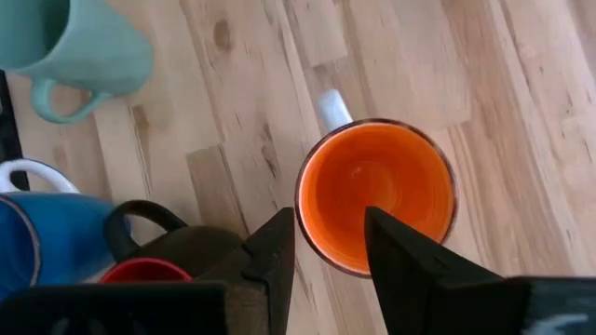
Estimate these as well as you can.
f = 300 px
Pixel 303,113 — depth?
27.8 cm.
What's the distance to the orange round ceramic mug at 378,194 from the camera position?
26.1 cm.
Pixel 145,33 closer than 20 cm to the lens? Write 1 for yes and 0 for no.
0
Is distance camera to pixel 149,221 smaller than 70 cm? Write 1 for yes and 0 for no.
1
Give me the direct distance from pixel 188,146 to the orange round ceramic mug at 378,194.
18.5 cm.
